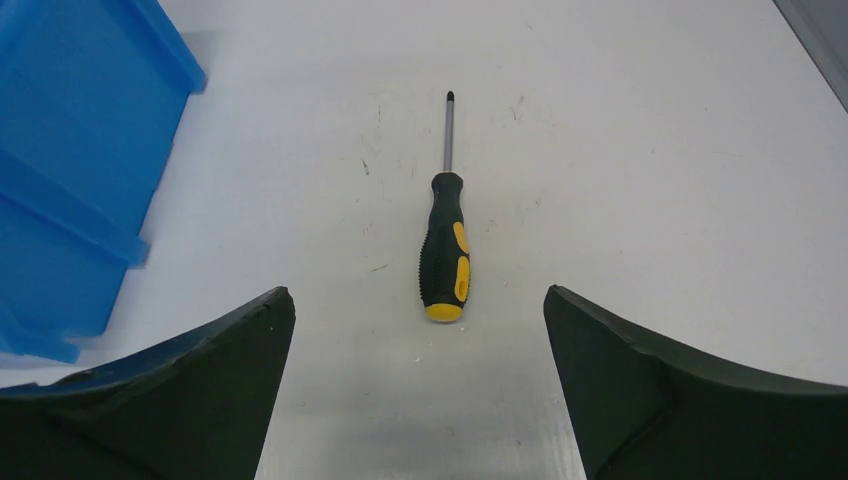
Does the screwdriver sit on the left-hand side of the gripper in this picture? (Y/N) N
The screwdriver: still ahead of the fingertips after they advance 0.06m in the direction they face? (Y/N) N
